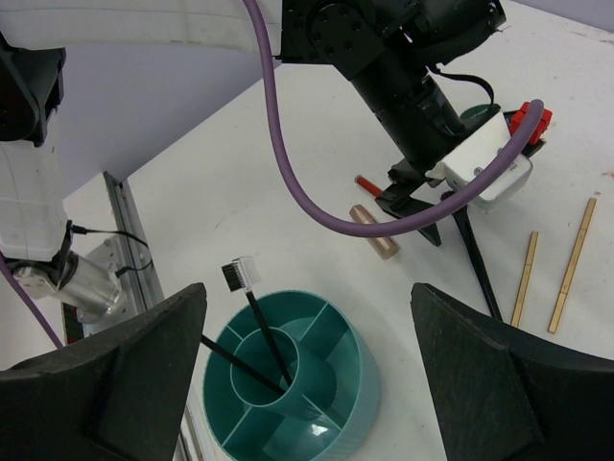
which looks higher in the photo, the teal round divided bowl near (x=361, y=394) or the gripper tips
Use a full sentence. The gripper tips are higher in the photo.
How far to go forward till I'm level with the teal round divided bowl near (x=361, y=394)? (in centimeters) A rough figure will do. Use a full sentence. Along where the gripper points, the separation between its tips and the teal round divided bowl near (x=361, y=394) is 2 cm.
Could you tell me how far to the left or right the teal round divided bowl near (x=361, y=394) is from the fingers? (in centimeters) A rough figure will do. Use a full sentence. The side offset from the fingertips to the teal round divided bowl near (x=361, y=394) works out to 4 cm to the right.
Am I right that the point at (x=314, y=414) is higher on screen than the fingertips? No.
